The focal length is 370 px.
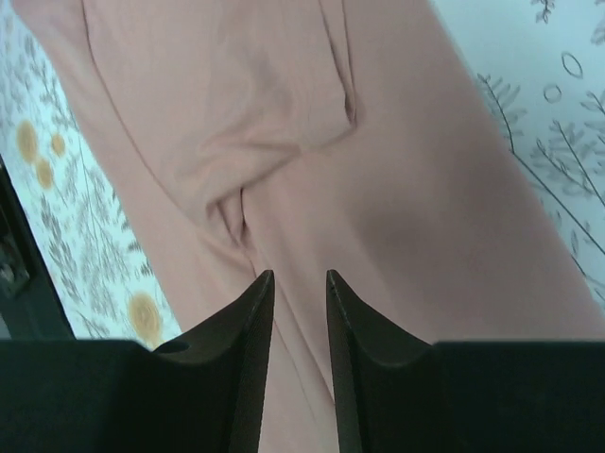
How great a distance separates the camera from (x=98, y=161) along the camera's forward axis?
0.919ft

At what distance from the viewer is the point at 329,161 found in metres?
0.20

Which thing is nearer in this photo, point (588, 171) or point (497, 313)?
point (588, 171)

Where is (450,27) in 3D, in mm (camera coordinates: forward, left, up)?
(161, -65, 89)

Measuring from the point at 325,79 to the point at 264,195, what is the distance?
0.07m

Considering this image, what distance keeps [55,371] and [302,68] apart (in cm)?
19.4

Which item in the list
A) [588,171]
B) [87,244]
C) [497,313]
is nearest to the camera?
[588,171]

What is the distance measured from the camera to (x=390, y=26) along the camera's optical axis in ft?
0.57

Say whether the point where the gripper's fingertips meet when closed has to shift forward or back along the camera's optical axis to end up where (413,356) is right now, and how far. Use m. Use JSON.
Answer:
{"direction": "back", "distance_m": 0.082}

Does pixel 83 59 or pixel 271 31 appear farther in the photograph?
pixel 83 59

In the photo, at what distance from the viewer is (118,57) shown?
10.62 inches

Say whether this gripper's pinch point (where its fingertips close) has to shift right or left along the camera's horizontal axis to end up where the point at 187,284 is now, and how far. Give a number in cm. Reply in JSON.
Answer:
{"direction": "left", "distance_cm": 8.2}

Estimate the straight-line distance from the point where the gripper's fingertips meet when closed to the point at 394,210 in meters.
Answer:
0.07

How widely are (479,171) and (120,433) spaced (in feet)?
0.55

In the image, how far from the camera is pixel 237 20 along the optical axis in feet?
0.70

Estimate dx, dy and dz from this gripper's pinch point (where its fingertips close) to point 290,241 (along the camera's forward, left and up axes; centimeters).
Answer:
(6.9, 0.6, 1.3)

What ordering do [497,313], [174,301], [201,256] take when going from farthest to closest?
[174,301]
[201,256]
[497,313]

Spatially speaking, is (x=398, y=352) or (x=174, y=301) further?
(x=174, y=301)

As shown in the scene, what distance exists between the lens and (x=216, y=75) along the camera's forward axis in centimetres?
22.8

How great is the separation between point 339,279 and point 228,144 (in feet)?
0.43

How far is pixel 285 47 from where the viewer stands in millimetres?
201

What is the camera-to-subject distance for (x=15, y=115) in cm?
35.9

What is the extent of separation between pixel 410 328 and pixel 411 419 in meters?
0.15

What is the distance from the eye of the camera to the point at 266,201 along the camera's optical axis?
0.22 m

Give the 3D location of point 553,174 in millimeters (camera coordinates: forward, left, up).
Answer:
(150, -102, 23)

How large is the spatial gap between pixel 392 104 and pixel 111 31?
0.727 ft

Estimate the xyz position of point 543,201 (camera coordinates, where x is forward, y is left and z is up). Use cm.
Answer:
(15.3, -10.0, 1.2)
